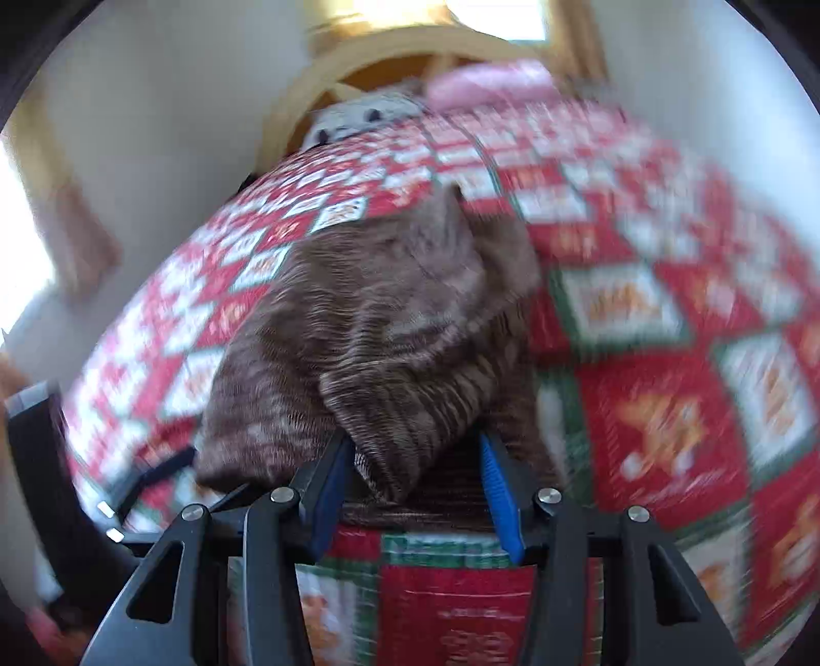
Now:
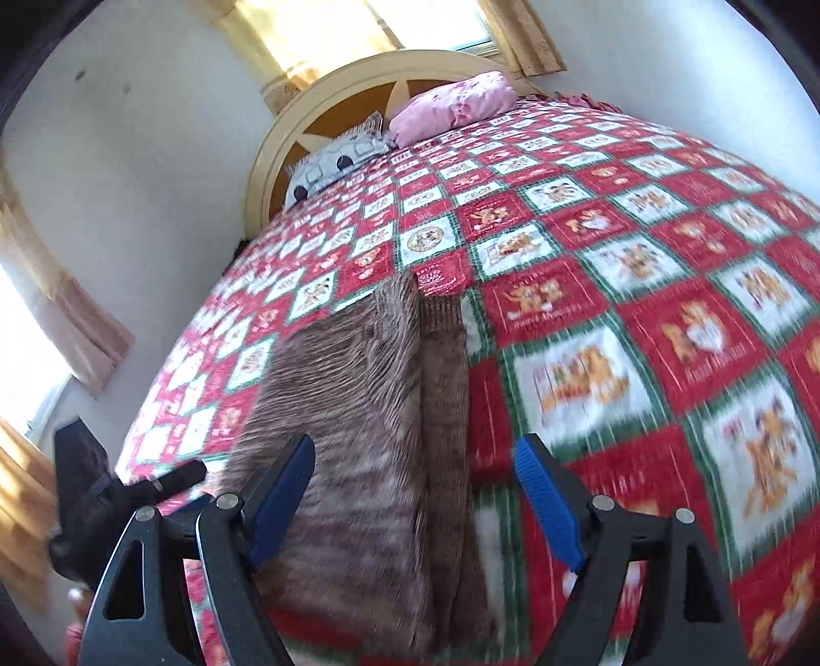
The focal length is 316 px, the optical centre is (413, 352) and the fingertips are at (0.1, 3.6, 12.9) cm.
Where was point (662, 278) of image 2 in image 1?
[684, 250]
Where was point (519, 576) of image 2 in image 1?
[582, 454]
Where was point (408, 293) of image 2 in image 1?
[456, 210]
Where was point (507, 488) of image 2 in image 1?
[565, 371]
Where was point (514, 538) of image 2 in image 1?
[575, 416]
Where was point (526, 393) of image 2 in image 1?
[574, 303]
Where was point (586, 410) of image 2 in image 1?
[627, 322]
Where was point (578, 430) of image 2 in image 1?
[623, 336]
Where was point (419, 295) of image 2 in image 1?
[466, 216]
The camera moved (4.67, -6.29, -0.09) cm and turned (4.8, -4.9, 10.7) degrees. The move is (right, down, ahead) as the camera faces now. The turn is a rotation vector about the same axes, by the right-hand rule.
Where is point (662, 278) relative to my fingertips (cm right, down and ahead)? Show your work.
Same point in image 1: (684, 250)
Lens distortion: too large to triangulate
Depth by eye ≈ 18.5 cm
Right of the camera ≈ 19.5 cm
Down from the camera ≈ -5.8 cm
Offset = (right, down, depth) - fingertips = (19.5, -5.8, 18.5) - (0.1, 3.6, 12.9) = (19.4, -9.4, 5.6) cm
Is that point where the fingertips would close? no
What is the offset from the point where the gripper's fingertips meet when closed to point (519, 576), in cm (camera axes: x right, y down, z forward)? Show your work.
Same point in image 1: (582, 454)
Lens distortion: significant, but it mostly cancels in the depth
Without the rotation = (582, 454) rotated by (-4.8, 4.9, -10.7) degrees = (644, 451)
Disparity in x = 644 - 519 = 125 px
Pixels from centre = 644 - 413 = 231 px
Depth = (focal length * move right - pixels from centre * move ahead) / disparity = (316 * 4.67 - 231 * (-0.09)) / 125 = (1475.72 - (-20.79)) / 125 = 1496.51 / 125 = 12.0 cm
Right of the camera ≈ 5.2 cm
Down from the camera ≈ 11.0 cm
Offset = (right, down, depth) - fingertips = (5.2, 11.0, 12.0) - (0.1, 3.6, 12.9) = (5.1, 7.4, -0.9) cm
Is that point where the fingertips would close? no
